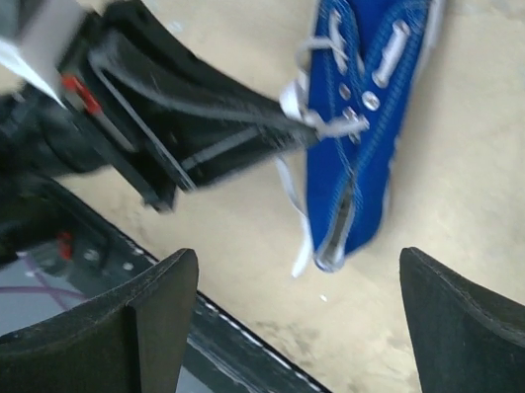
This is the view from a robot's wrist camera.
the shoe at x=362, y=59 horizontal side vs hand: right
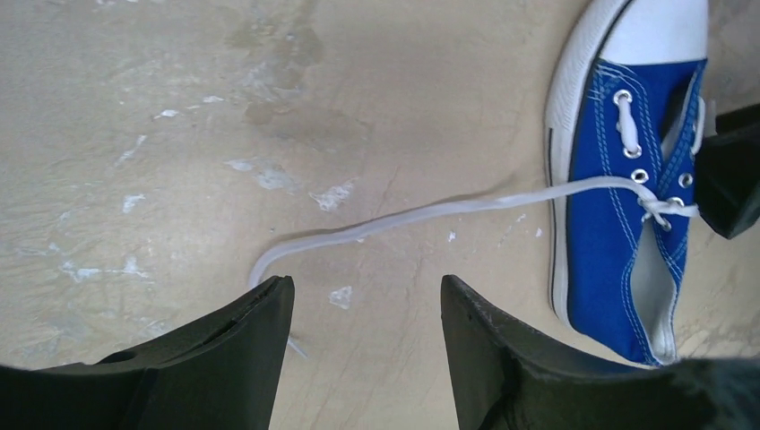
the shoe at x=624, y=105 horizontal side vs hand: right
